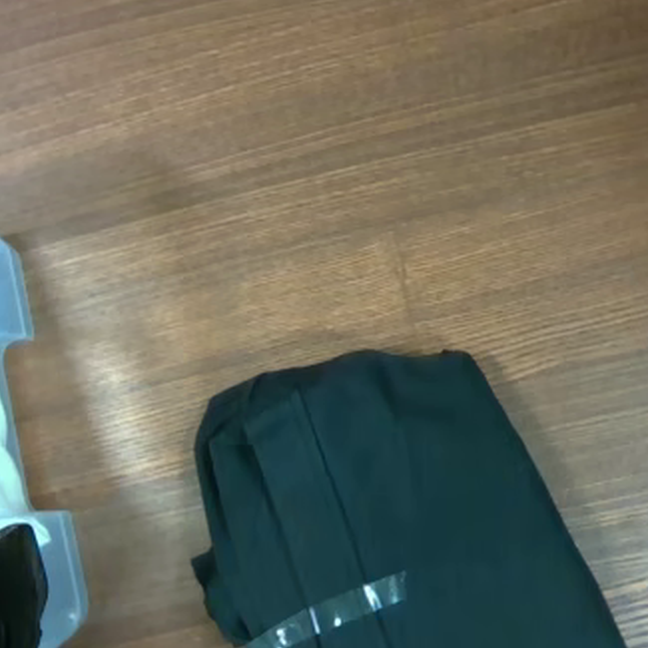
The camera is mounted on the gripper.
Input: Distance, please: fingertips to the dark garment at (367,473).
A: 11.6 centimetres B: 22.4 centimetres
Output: B: 22.4 centimetres
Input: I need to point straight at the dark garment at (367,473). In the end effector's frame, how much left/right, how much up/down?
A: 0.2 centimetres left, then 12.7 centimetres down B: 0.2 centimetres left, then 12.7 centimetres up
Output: A: 0.2 centimetres left, then 12.7 centimetres down
